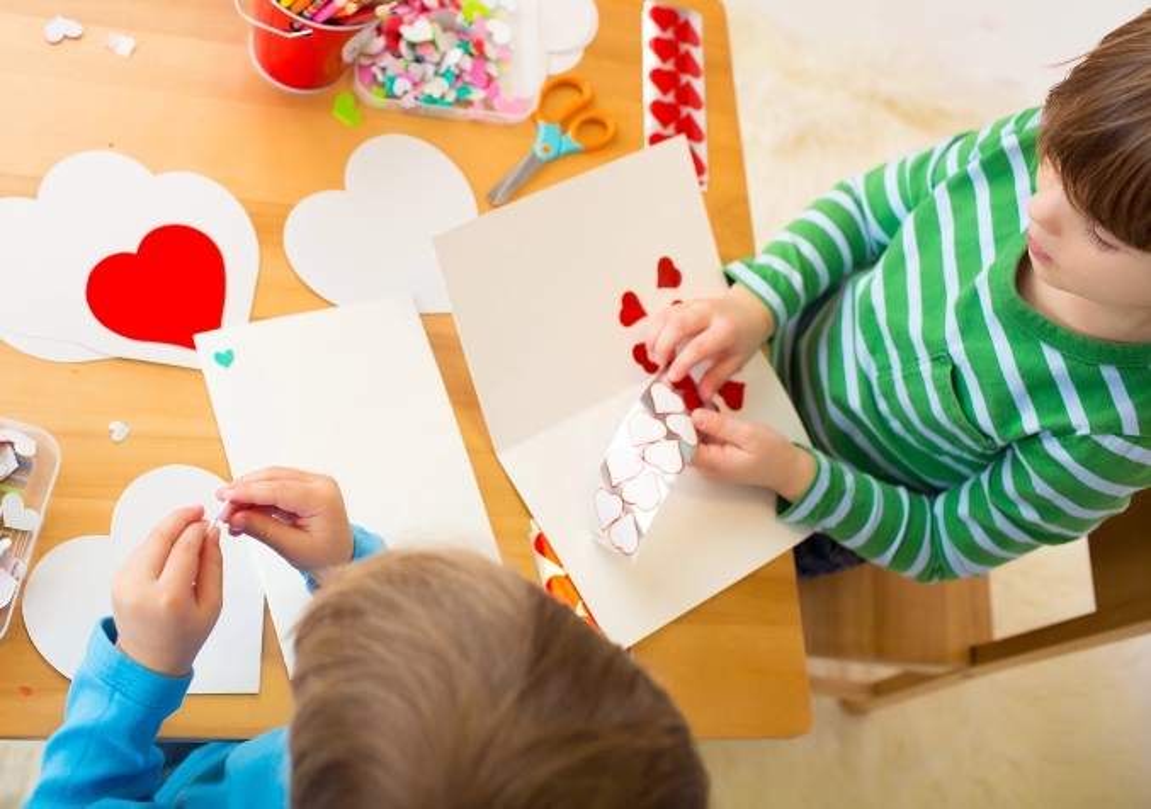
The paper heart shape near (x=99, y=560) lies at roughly 0.95 metres from the camera.
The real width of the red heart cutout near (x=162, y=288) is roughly 0.10 metres.
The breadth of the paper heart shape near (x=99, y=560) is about 0.16 metres.
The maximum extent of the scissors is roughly 0.13 metres.
